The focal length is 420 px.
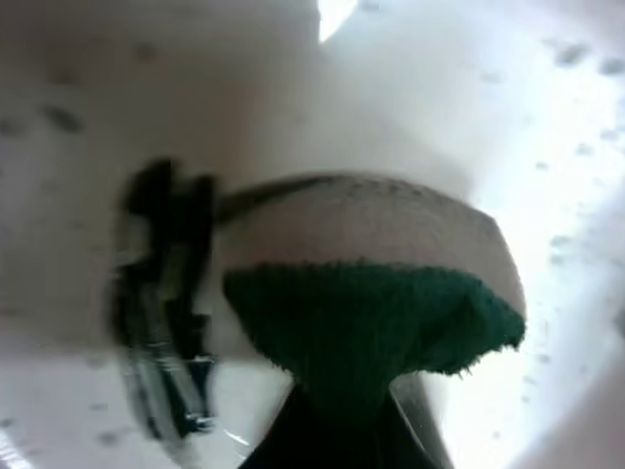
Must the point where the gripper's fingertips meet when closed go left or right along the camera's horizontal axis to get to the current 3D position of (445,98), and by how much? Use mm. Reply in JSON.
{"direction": "right", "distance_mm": 22}

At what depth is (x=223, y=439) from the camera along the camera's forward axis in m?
0.107

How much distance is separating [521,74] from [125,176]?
8.0cm

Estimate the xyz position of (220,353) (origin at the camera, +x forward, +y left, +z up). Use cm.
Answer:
(9.7, 2.1, -2.7)

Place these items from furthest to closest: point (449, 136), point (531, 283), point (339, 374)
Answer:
point (531, 283), point (449, 136), point (339, 374)

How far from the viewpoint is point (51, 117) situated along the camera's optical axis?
7.4 centimetres

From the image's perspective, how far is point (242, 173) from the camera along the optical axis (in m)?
0.082

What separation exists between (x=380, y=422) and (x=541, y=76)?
2.93 inches

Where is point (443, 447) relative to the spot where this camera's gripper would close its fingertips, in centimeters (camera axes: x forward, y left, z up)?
(2.9, -3.4, -3.0)

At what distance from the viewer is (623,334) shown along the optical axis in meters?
0.119

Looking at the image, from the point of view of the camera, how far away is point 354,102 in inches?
3.16

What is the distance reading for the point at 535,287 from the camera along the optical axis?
0.108 m

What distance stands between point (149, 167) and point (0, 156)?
0.023 metres

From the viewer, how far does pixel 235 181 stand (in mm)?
82

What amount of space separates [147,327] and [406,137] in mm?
67

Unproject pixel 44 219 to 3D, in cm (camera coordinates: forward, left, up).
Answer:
(7.9, 4.8, 0.3)

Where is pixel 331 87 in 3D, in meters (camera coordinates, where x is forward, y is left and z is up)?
(0.079, -0.004, 0.027)

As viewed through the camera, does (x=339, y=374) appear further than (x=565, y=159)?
No

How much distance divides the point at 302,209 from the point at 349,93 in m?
0.025

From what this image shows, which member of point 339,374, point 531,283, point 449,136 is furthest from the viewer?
point 531,283

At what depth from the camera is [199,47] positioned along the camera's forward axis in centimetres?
7.2

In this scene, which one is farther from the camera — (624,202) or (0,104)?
(624,202)

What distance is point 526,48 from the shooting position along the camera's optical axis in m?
0.081

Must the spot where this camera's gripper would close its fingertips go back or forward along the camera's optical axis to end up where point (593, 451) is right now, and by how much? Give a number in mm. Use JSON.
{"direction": "forward", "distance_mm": 34}

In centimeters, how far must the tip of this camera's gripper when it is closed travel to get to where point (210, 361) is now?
2.9

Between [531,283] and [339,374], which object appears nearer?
[339,374]
